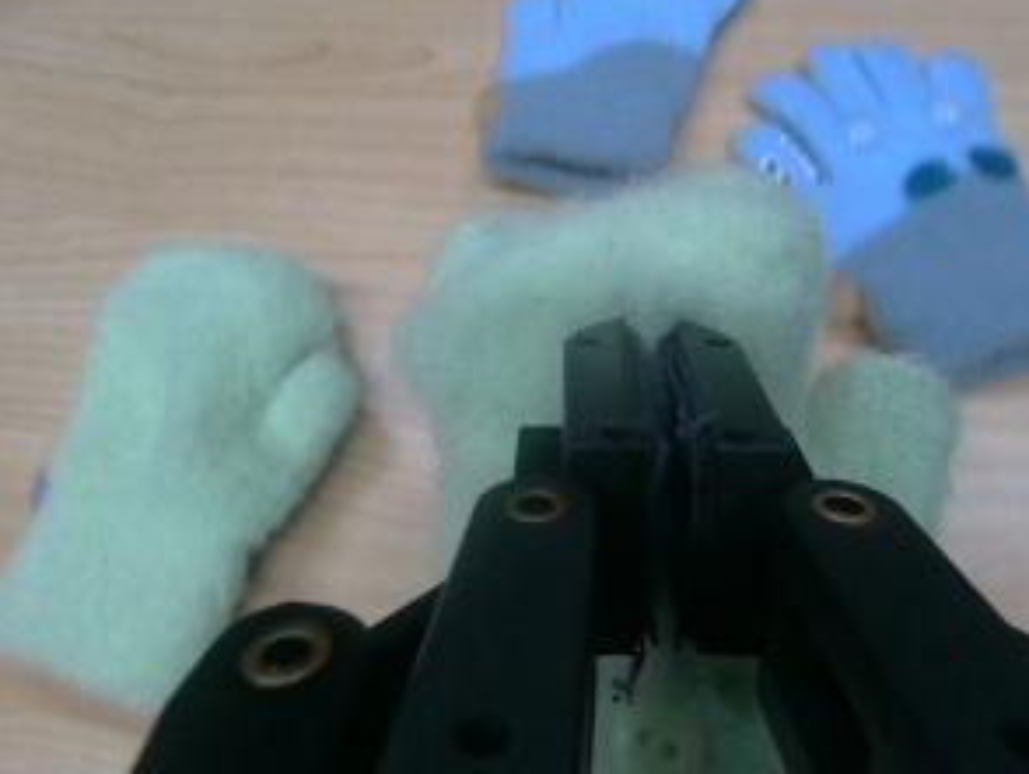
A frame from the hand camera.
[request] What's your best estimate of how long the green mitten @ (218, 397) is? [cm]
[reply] approximately 10.7 centimeters
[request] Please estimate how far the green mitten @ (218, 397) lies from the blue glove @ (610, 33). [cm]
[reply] approximately 17.7 centimeters
